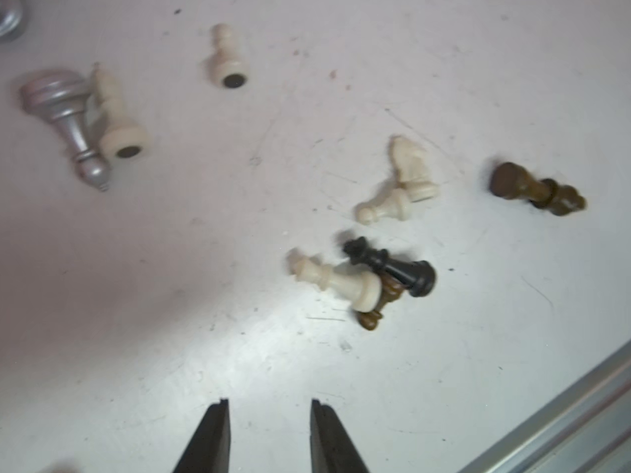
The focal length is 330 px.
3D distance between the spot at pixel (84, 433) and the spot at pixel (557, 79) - 0.299 m.
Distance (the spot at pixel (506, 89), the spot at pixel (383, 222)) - 0.098 m.
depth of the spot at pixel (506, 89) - 0.199 m.
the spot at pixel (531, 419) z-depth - 0.224 m.
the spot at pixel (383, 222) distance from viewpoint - 0.180 m.
